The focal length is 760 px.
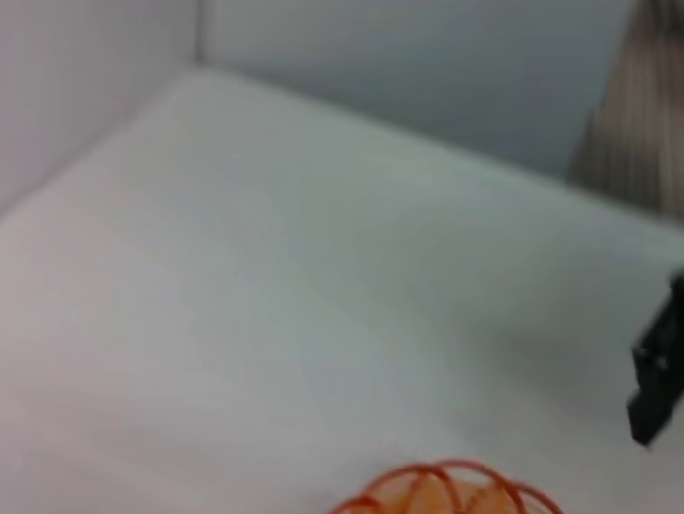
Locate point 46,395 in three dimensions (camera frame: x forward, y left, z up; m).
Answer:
(0.369, 0.140, -0.066)

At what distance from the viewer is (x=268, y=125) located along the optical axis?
598 mm

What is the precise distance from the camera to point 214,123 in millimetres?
584

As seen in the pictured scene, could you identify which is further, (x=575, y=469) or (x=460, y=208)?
(x=460, y=208)

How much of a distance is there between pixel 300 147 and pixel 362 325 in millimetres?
189

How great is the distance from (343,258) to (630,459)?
0.204 meters

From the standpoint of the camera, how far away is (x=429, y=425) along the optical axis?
15.76 inches

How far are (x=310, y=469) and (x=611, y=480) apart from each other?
15.9cm

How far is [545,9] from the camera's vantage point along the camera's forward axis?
1.933ft

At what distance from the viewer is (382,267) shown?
19.37 inches

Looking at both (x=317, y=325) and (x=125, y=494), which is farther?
(x=317, y=325)

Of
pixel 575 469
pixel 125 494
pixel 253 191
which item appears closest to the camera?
pixel 125 494

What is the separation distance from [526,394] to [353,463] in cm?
11.7

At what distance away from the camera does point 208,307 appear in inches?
17.10

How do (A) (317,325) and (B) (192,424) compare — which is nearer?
(B) (192,424)

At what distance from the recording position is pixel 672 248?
1.897 ft

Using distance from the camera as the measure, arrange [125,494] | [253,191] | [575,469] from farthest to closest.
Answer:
1. [253,191]
2. [575,469]
3. [125,494]

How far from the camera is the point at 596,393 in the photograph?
445mm

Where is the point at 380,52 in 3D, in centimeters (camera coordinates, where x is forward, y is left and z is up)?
(62.9, -3.2, 16.9)

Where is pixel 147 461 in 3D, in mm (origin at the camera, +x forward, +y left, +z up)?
(352, 88, -93)

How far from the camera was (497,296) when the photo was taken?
49.3cm

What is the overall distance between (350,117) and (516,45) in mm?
145

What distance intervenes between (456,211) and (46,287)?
28.5 cm
